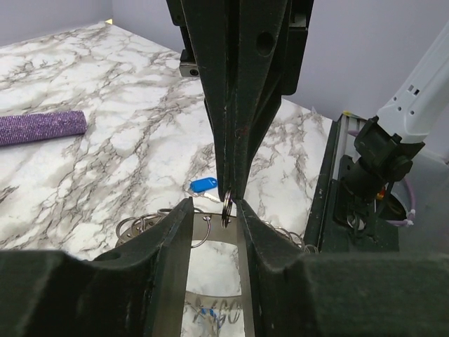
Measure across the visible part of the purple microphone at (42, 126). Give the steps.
Actual span ≈ 4.0 cm
Opposite edges: (41, 113), (44, 140)
Span in pixels = √((44 − 41)² + (140 − 113)²) = 27 px
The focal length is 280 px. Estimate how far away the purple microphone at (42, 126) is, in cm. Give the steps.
Distance from the camera = focal length × actual span / span in pixels = 280 × 4.0 / 27 = 41.5 cm
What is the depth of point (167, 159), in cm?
45.9
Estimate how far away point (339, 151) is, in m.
0.61
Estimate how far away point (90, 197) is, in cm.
37.3
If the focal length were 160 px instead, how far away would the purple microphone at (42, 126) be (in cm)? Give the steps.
Distance from the camera = focal length × actual span / span in pixels = 160 × 4.0 / 27 = 23.7 cm
